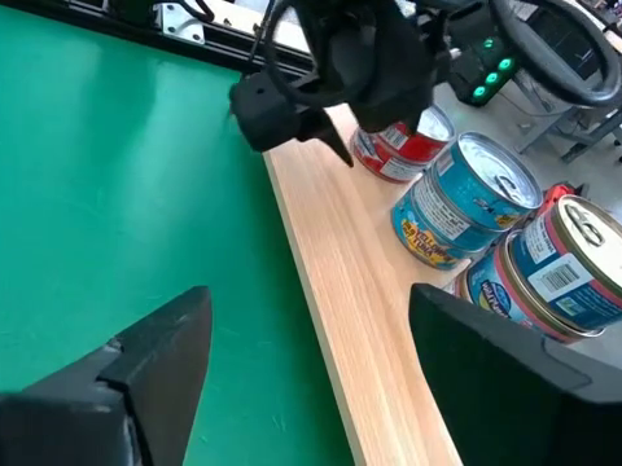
To shove the tin seen at [591, 272] toward the middle of the image, which side of it do you press on, right or left?

right

With sorted(objs, key=lambda o: o.x), would the silver lid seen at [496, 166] appear before or after a detection at the image's centre column?

after

